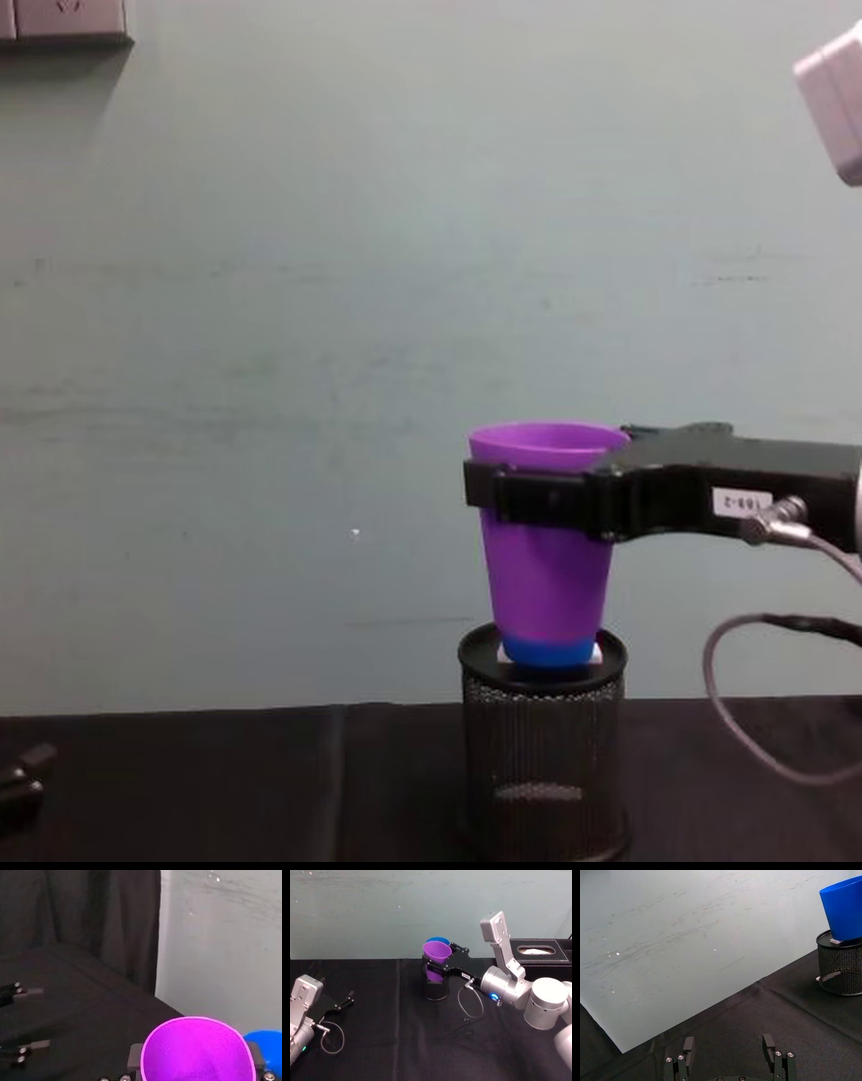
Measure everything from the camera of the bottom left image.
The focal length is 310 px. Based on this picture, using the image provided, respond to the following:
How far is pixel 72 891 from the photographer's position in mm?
821

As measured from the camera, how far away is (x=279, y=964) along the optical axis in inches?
27.63

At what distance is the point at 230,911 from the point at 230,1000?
255 mm

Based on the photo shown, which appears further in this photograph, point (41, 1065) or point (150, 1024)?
point (150, 1024)

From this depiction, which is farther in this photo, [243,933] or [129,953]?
[129,953]

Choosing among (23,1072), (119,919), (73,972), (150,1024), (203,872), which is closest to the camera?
(23,1072)

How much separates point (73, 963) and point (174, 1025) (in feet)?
2.025

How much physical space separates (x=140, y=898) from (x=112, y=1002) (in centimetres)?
39.6

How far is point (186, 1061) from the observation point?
17.2cm

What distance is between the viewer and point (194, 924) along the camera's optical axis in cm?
88.1

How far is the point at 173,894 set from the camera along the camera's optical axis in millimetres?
914

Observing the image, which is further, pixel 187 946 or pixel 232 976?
pixel 187 946

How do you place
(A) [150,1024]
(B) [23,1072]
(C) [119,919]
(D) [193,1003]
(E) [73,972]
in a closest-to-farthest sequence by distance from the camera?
(B) [23,1072], (A) [150,1024], (E) [73,972], (C) [119,919], (D) [193,1003]

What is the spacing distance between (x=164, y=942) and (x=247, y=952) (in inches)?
12.40

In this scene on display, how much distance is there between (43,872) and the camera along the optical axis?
2.501 ft

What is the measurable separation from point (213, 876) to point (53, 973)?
1.492 feet

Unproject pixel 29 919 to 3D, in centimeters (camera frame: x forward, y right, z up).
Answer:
(80.3, -27.6, 14.1)

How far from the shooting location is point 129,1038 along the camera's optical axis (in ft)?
1.698

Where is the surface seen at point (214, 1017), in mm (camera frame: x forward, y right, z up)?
(942, 221, -125)

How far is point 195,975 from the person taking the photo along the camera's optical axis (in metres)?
0.948

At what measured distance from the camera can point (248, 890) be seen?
2.320ft

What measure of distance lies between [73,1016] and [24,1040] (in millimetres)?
90

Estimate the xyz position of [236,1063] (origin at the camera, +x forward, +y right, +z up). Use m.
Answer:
(0.157, 0.048, -0.044)
